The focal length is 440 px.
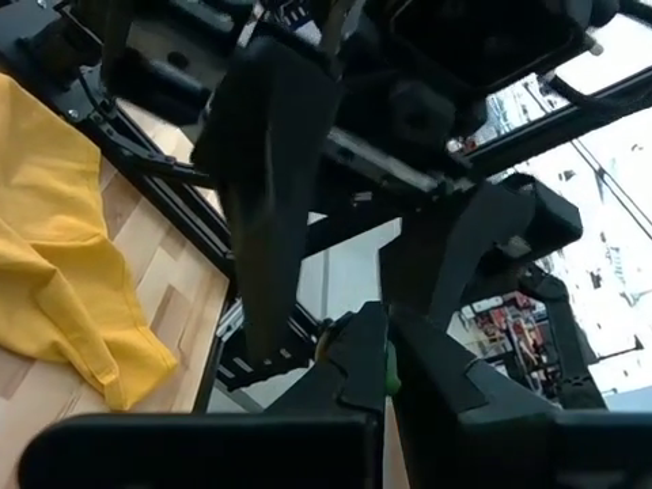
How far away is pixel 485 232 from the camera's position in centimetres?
16.7

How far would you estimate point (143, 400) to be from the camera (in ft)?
1.585

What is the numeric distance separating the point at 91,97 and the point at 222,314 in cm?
33.0

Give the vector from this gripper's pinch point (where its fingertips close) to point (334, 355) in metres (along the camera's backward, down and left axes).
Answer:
(0.033, -0.001, 0.015)

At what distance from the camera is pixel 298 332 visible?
801 mm

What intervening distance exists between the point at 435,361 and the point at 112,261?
0.493 metres

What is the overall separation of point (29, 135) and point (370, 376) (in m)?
0.537

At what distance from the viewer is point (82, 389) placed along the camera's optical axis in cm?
42.9

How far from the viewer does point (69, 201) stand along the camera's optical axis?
49.7 centimetres

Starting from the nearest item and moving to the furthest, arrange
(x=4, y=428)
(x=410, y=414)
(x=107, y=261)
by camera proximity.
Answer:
(x=410, y=414) → (x=4, y=428) → (x=107, y=261)

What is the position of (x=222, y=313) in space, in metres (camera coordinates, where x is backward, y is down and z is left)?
(-0.659, 0.101, 0.152)

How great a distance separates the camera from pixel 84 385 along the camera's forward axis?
0.434m

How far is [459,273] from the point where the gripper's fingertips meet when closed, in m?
0.067

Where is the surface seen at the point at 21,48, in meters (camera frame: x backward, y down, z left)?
(-0.502, -0.216, 0.334)

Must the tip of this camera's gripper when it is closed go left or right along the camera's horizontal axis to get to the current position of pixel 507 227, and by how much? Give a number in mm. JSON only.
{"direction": "right", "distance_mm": 56}

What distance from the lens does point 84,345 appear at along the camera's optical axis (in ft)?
1.399

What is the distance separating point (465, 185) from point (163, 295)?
486 millimetres

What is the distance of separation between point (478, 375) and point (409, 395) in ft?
0.060

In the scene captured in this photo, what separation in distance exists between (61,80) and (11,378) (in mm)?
340

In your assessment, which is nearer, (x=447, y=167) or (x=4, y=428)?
(x=447, y=167)

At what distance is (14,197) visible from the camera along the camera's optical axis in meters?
0.447

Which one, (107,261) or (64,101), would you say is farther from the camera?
(64,101)

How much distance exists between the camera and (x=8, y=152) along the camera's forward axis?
45.3 centimetres

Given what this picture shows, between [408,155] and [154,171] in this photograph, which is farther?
[154,171]

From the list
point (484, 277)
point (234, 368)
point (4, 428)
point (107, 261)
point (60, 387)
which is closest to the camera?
point (484, 277)

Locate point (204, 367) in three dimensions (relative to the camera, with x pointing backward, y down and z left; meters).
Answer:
(-0.582, 0.160, 0.158)

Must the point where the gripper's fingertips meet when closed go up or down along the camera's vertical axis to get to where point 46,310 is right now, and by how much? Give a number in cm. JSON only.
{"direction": "down", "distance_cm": 4.1}
